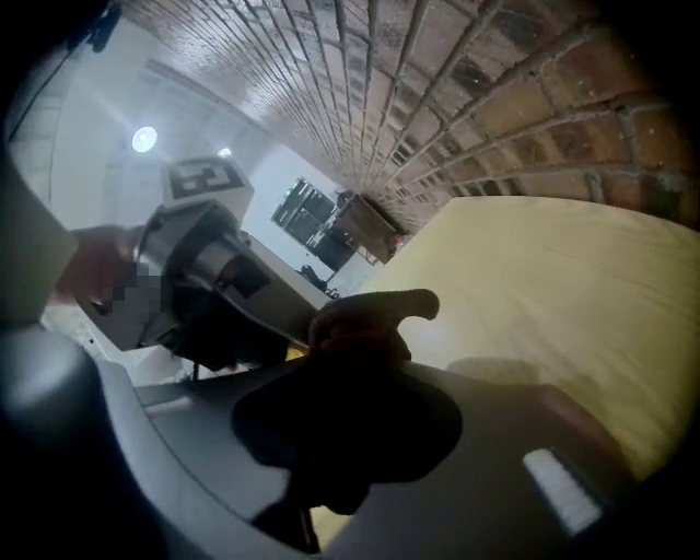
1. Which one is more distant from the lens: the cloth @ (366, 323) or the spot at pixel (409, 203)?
The spot at pixel (409, 203) is further.
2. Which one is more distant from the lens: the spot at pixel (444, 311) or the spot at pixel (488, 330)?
The spot at pixel (444, 311) is further.
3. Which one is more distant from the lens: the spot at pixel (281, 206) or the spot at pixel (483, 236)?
The spot at pixel (281, 206) is further.
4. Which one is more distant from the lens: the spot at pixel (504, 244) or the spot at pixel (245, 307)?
The spot at pixel (504, 244) is further.
